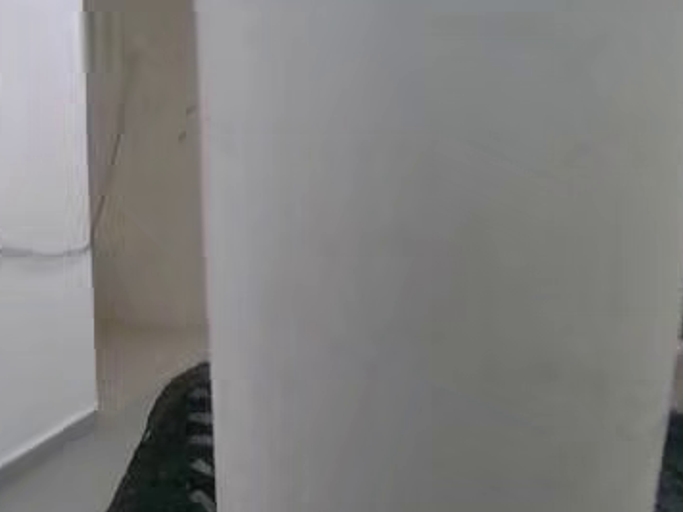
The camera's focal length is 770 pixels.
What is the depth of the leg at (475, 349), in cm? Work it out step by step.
True span ≈ 3.5 cm
Edges: (210, 349), (674, 349)
Span in pixels = 674 - 210 = 464 px
Distance from the camera = focal length × true span / span in pixels = 770 × 3.5 / 464 = 5.8 cm
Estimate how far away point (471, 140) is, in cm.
5.3
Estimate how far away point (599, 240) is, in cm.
5.6
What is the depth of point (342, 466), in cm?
5.4
